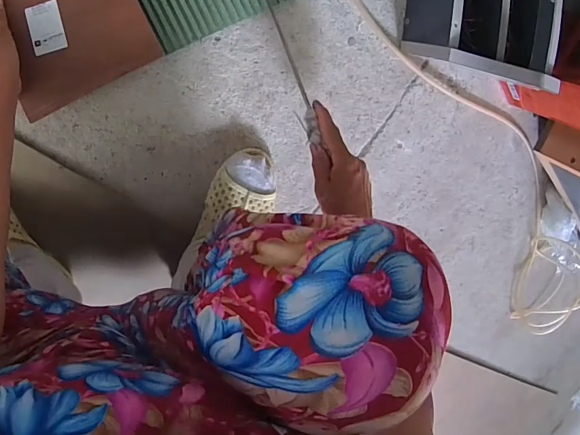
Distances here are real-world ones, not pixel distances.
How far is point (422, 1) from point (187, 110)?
349mm

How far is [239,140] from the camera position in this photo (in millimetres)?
538

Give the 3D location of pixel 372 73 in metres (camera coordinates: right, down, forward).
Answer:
(0.123, -0.192, 0.558)

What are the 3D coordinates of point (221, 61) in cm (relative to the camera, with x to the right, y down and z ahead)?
(-8.0, -18.9, 48.5)

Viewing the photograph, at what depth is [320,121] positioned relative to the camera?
1.563ft

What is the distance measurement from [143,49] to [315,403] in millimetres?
391

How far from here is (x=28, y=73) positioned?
1.250 ft

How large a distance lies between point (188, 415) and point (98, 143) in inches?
15.55

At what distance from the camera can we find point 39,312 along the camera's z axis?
33.3cm

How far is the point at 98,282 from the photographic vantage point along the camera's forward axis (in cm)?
54.2

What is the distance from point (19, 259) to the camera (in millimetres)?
434

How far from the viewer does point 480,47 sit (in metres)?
0.509

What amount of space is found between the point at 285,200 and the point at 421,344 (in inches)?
16.62

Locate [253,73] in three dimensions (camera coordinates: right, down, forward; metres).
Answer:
(-0.042, -0.179, 0.506)

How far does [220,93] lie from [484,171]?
1.612ft

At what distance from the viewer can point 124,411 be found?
0.594 ft

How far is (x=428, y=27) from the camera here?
1.604ft

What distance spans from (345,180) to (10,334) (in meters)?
0.370
